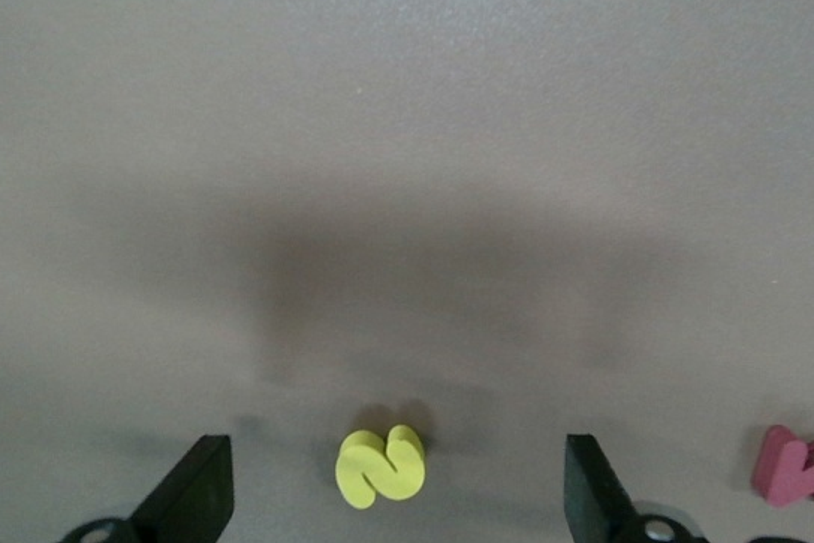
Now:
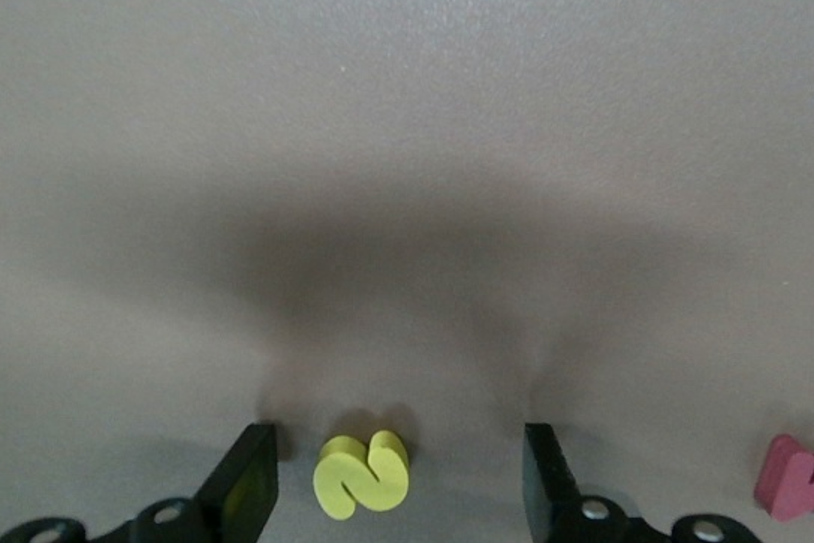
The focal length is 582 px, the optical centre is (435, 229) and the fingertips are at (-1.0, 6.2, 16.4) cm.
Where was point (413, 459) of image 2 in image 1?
[428, 451]
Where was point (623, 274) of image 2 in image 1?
[622, 276]
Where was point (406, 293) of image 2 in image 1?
[418, 296]
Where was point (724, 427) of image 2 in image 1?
[721, 418]
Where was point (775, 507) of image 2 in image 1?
[771, 494]
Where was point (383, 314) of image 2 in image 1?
[397, 315]
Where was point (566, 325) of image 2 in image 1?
[571, 324]
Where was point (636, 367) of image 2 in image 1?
[638, 363]
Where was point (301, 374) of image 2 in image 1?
[320, 372]
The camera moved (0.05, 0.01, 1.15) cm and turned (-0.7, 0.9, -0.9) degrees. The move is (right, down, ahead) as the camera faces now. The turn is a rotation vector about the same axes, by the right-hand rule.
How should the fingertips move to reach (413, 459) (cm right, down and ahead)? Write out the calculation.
Same point in image 1: (428, 451)
Lens distortion: small
With the camera's turn undone = (428, 451) rotated by (0.7, -0.9, 0.9) degrees = (415, 443)
Parallax in y = 443 − 459 = -16 px
Pixels from centre = 443 − 229 = 214 px
Depth = (focal length × move down − pixels from centre × move ahead) ÷ parallax = (582 × 0.01 − 214 × 1.15) ÷ (-16) = (5.82 − 246.1) ÷ (-16) = -240.28 ÷ (-16) = 15.0 cm
Right of the camera = (x − centre x) × depth ÷ focal length = (413 − 435) × 15.0 ÷ 582 = -0.6 cm
Down from the camera = (y − centre y) × depth ÷ focal length = (459 − 229) × 15.0 ÷ 582 = 5.9 cm
From the fingertips = (right, down, depth) − fingertips = (-0.6, 5.9, 15.0) − (-1.0, 6.2, 16.4) = (0.4, -0.3, -1.4) cm
Between the fingers? yes
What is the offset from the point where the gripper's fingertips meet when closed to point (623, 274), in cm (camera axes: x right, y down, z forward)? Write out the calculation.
Same point in image 1: (622, 276)
Lens distortion: small, but the point shifts too little to triangulate reliably
Depth by eye ≈ 14.5 cm
Right of the camera = (x − centre x) × depth ÷ focal length = (623 − 435) × 14.5 ÷ 582 = 4.7 cm
Down from the camera = (y − centre y) × depth ÷ focal length = (274 − 229) × 14.5 ÷ 582 = 1.1 cm
From the fingertips = (right, down, depth) − fingertips = (4.7, 1.1, 14.5) − (-1.0, 6.2, 16.4) = (5.7, -5.1, -1.9) cm
Between the fingers? no
